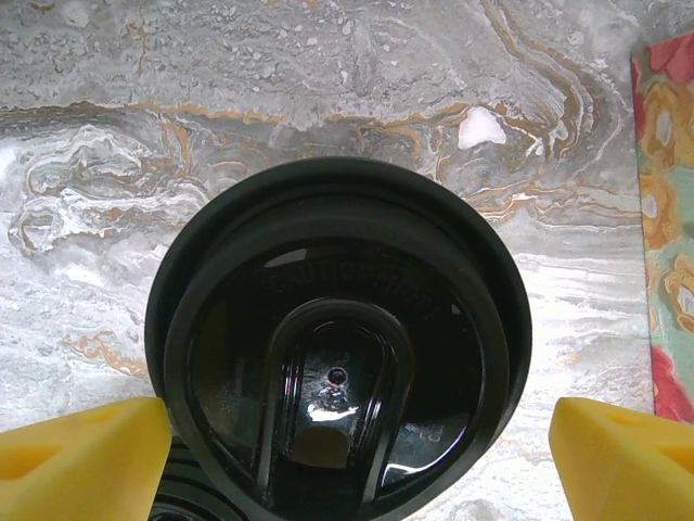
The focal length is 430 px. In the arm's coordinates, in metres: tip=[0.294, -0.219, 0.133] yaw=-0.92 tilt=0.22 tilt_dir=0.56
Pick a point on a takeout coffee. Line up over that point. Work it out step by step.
Takeout coffee: at (338, 347)
Where the gripper would land: (357, 412)
Offset right in the image ≈ -0.005 m
Offset up in the image ≈ 0.015 m
Image right, in the arm's axes = (cos(yaw), sin(yaw)) = (cos(-0.92), sin(-0.92)) = (0.606, -0.796)
Image up, in the arm's axes = (-sin(yaw), cos(yaw)) = (0.796, 0.606)
Move = offset right × image right + offset up × image up = -0.005 × (0.606, -0.796) + 0.015 × (0.796, 0.606) = (0.009, 0.013) m
Target = tip + move = (0.294, -0.219) + (0.009, 0.013) = (0.303, -0.206) m
Distance to move = √(0.009² + 0.013²) = 0.016 m
Lined up already (within 0.02 m)? 0.016 < 0.02, so yes
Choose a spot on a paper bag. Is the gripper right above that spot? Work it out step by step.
Paper bag: at (667, 217)
Where the gripper would land: (357, 412)
Offset right in the image ≈ 0.136 m
Offset up in the image ≈ 0.032 m
Image right, in the arm's axes = (cos(yaw), sin(yaw)) = (cos(-0.92), sin(-0.92)) = (0.606, -0.796)
Image up, in the arm's axes = (-sin(yaw), cos(yaw)) = (0.796, 0.606)
Move = offset right × image right + offset up × image up = 0.136 × (0.606, -0.796) + 0.032 × (0.796, 0.606) = (0.108, -0.089) m
Target = tip + move = (0.294, -0.219) + (0.108, -0.089) = (0.402, -0.308) m
Distance to move = √(0.108² + (-0.089)²) = 0.140 m
Lined up (within 0.02 m)? 0.140 ≥ 0.02, so no
